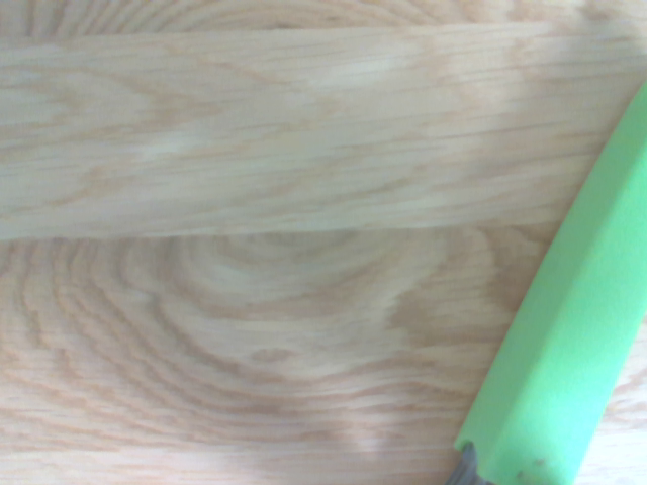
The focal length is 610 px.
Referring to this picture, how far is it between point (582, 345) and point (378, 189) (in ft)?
0.200

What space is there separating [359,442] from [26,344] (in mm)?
89

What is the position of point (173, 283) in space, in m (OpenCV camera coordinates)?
(-0.039, 0.012, 0.159)

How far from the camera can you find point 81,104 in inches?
6.34

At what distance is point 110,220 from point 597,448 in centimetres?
13.8

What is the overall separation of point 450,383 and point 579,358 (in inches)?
1.31

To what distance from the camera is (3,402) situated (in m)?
0.158

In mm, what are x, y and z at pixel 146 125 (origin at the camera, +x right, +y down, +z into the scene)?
(-47, -29, 161)

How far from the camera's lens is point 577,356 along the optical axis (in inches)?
5.43

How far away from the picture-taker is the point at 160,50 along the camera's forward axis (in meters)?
0.162

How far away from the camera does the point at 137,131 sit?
6.34 inches

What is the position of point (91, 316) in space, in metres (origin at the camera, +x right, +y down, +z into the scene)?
(-0.060, 0.021, 0.159)

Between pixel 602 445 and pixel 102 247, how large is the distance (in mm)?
138

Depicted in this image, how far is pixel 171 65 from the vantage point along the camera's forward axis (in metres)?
0.162

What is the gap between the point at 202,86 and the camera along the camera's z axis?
16.1cm

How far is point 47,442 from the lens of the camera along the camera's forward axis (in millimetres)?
157

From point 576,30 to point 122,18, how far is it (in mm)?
119

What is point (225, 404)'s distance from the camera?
15.8 centimetres
